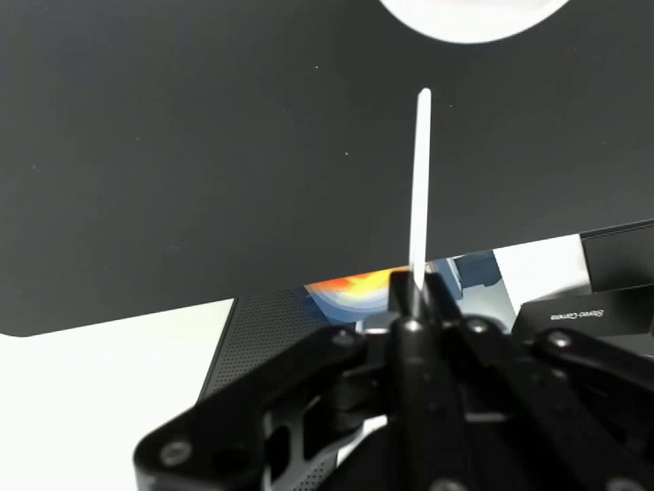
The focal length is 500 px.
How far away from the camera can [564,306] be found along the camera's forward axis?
0.679 meters

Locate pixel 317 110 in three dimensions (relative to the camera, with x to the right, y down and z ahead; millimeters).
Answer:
(-7, -97, 362)

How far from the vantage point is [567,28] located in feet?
0.984

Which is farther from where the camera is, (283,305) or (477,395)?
(283,305)

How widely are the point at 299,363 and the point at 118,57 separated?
12.85 inches

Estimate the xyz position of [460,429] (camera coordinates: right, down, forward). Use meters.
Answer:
(0.022, 0.031, 0.083)

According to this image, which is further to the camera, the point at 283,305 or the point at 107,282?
the point at 283,305

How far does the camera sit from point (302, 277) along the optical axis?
0.487 m

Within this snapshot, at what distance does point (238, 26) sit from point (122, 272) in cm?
30.3

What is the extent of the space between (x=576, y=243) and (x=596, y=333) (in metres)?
0.121

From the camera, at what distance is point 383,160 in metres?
0.382

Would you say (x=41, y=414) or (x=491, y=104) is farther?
(x=41, y=414)

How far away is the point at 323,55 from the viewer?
0.333m

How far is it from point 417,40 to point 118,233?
0.329m

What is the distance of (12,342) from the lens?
1.439 metres

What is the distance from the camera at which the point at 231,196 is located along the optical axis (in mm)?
429

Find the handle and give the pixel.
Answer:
(421, 170)

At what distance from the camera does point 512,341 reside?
123mm
